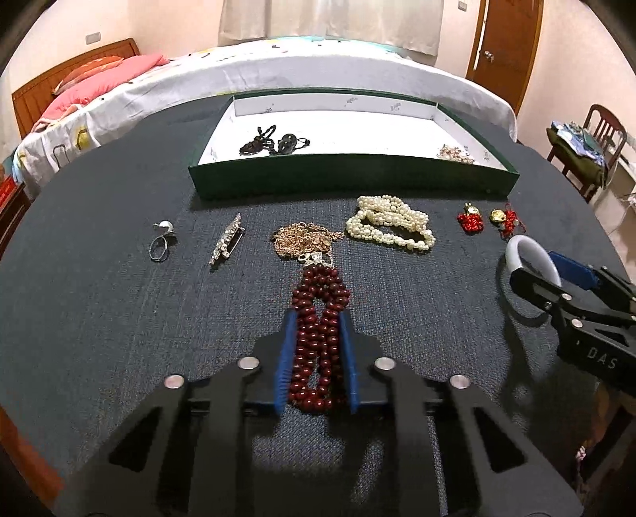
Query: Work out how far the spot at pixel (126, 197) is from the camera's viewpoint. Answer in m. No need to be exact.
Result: 0.19 metres
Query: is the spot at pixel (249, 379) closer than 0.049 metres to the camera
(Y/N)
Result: N
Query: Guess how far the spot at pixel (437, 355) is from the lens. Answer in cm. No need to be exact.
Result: 12 centimetres
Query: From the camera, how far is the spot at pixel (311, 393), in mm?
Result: 102 millimetres
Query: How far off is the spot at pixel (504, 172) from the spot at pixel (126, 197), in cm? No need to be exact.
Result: 40 centimetres
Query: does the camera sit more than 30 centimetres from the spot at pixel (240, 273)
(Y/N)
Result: N
